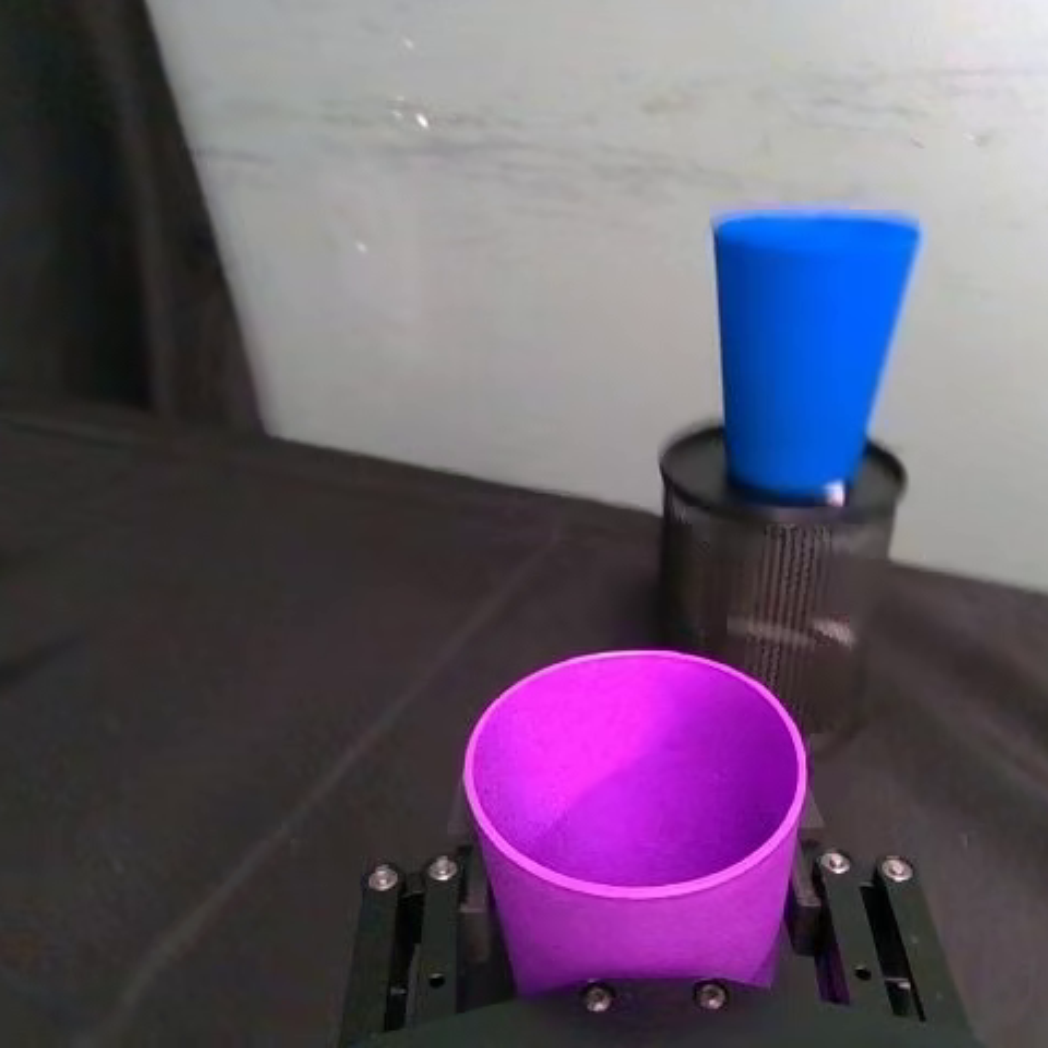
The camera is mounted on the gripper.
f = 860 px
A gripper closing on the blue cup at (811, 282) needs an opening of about 5 centimetres.
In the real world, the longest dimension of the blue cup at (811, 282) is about 10 centimetres.
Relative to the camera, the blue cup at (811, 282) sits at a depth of 24 centimetres.
